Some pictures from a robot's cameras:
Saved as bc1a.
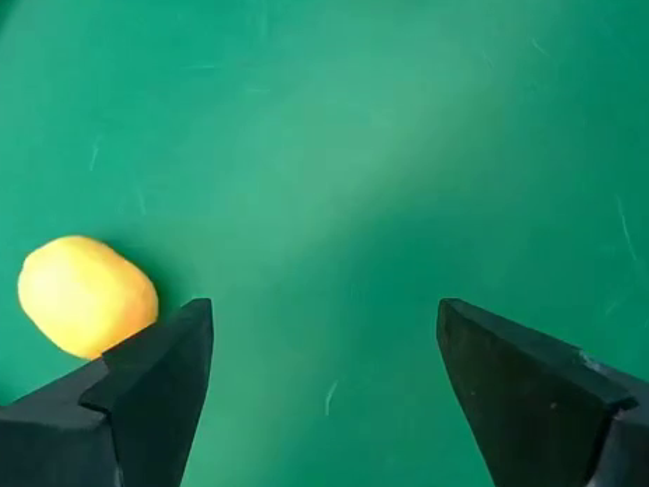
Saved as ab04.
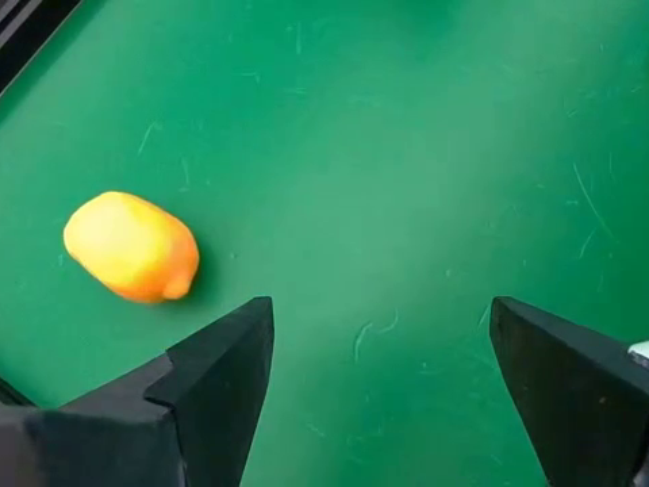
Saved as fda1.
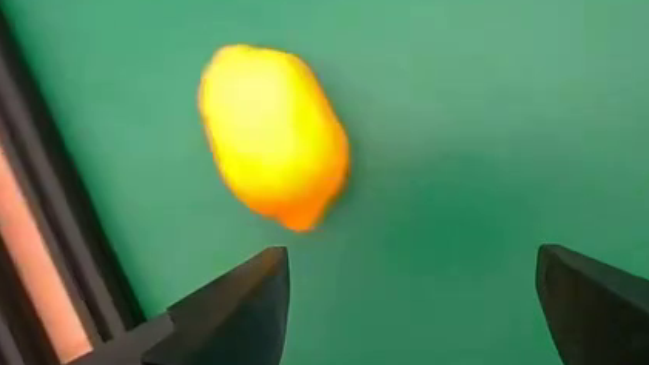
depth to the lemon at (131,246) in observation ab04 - 219 millimeters
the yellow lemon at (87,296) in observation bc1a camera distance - 199 millimeters
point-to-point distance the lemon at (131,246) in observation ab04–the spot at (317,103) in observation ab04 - 142 millimeters
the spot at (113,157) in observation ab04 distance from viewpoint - 284 millimeters
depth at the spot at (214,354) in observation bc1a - 243 millimeters
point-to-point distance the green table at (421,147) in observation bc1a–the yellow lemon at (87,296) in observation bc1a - 174 millimeters
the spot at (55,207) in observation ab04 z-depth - 280 millimeters
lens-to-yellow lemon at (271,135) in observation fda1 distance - 189 millimeters
